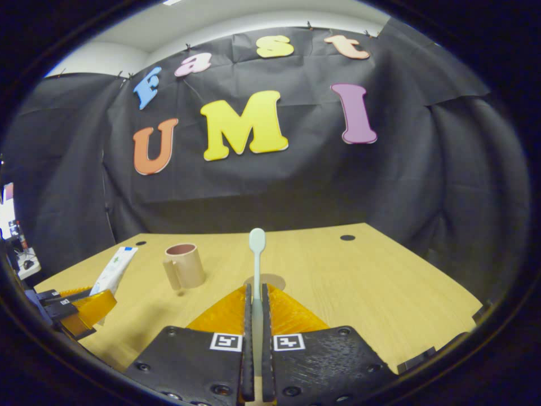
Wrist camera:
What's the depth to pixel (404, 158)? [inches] 22.6in
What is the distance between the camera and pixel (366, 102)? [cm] 55.1cm
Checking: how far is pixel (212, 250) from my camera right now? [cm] 56.9cm
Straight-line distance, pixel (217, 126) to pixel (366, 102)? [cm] 64.8cm
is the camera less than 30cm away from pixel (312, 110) No
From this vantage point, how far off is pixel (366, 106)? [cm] 55.5cm
